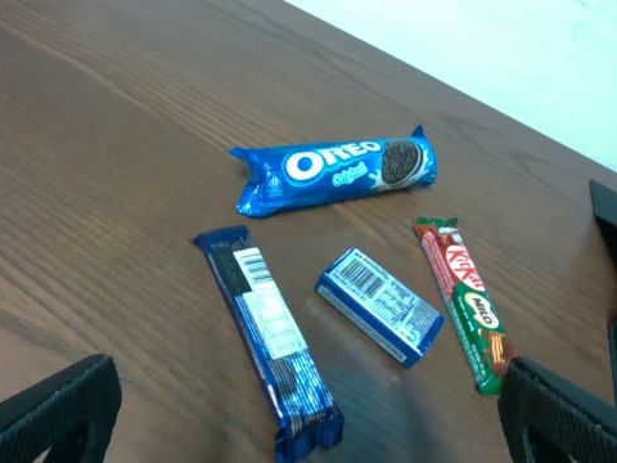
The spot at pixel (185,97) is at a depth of 37.4 centimeters.
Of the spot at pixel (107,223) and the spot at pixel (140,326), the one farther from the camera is the spot at pixel (107,223).
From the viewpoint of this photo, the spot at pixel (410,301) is 26.4 centimeters away.
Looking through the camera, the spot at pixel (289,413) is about 20.1 centimeters away.
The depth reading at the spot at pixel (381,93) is 49.3 centimeters.
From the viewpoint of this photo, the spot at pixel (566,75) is 53.0 centimeters away.
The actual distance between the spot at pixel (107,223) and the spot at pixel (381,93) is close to 35.1 centimeters.
